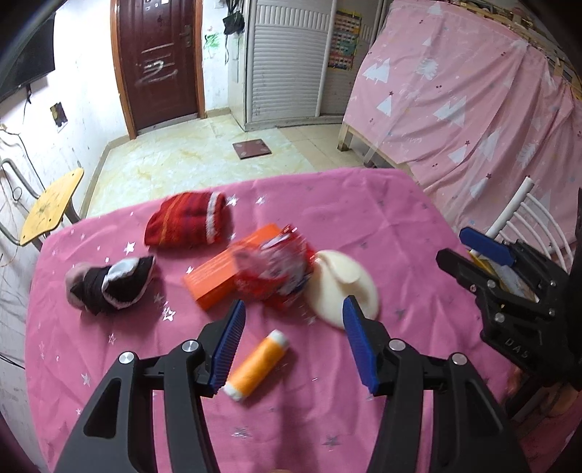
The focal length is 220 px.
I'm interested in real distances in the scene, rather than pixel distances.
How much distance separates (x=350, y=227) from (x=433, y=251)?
0.353ft

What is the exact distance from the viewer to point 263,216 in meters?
0.227

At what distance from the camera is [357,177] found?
0.904ft

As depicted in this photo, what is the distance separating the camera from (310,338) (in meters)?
0.161

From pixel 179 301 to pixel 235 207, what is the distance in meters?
0.115

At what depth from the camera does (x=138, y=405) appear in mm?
46

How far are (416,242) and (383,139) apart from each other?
4.541 ft

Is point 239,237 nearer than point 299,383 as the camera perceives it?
No

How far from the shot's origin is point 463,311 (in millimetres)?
180

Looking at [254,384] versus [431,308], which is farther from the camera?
[431,308]

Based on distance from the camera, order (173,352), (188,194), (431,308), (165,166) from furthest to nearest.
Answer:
(165,166)
(188,194)
(431,308)
(173,352)

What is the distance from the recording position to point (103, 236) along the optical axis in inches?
7.33

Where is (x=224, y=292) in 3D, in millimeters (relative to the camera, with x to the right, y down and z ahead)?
(-52, 34, 165)

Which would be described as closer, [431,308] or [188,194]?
[431,308]

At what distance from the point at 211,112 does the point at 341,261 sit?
253.8 centimetres

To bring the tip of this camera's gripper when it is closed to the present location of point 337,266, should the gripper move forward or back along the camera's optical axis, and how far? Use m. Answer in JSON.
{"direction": "forward", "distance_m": 0.037}

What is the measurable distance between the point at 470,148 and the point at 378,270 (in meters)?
1.229

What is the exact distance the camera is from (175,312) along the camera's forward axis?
0.158m

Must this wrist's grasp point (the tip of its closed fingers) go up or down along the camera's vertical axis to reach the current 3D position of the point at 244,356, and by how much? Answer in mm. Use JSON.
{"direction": "down", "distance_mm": 44}

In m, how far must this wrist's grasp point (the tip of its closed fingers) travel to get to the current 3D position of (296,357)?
0.050

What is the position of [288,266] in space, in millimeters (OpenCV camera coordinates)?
(-3, 12, 151)

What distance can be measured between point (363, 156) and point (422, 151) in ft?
1.691

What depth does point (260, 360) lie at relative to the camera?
0.440 ft

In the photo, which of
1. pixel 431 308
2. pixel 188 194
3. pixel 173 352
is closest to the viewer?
pixel 173 352

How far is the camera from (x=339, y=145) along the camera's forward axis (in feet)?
5.683

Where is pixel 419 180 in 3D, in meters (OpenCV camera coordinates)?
(0.766, -0.409, 1.153)

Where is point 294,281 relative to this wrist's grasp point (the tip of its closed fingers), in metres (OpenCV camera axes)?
(0.001, -0.012, 0.025)
